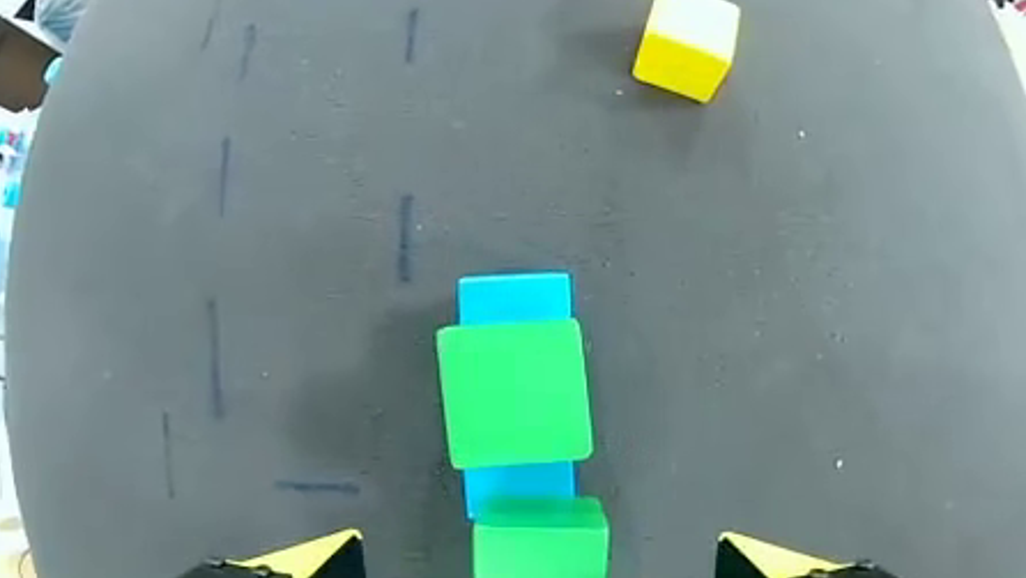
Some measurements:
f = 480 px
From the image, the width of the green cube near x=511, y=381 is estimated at 1.2 in.
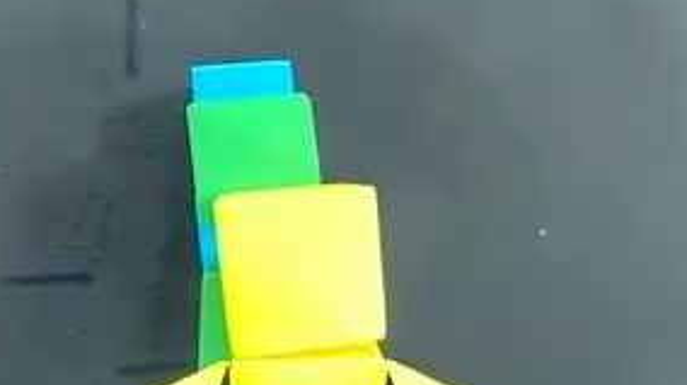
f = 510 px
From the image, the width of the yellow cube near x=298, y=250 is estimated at 1.2 in.
